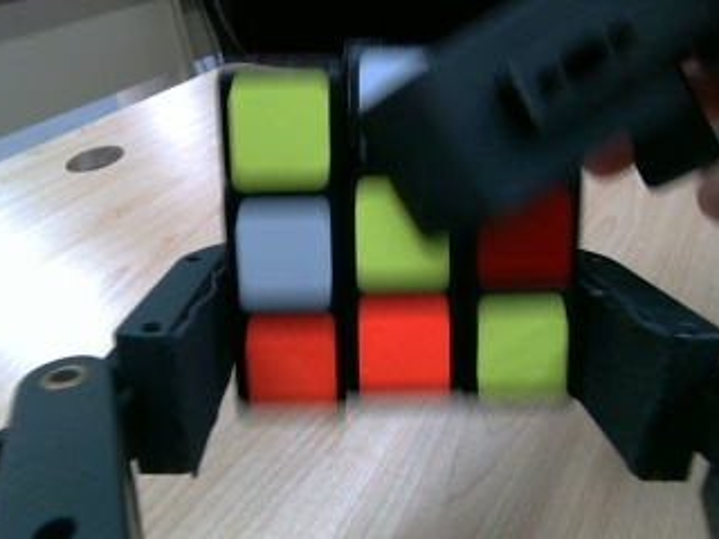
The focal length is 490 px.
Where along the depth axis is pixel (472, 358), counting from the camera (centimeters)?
8.1 centimeters.
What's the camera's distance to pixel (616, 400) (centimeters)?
7.5 centimeters.
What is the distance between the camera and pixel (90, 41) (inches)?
58.1 inches.
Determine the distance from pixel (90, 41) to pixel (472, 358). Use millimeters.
1789 millimeters.
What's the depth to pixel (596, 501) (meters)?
0.166 meters.
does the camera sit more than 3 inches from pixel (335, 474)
Yes.
